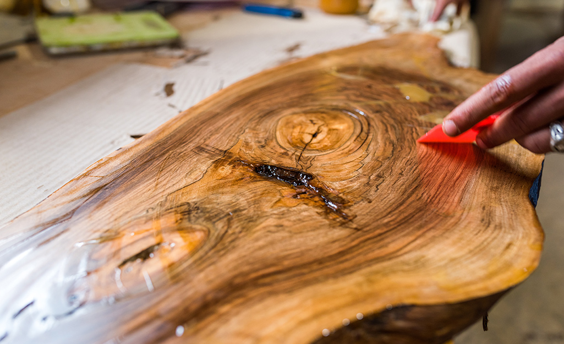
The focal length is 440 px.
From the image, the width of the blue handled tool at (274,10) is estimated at 0.016 metres.
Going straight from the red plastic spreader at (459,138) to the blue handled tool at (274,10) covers 0.522 metres.
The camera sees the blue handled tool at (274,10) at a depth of 0.817 metres.
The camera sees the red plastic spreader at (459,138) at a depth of 0.405 metres.
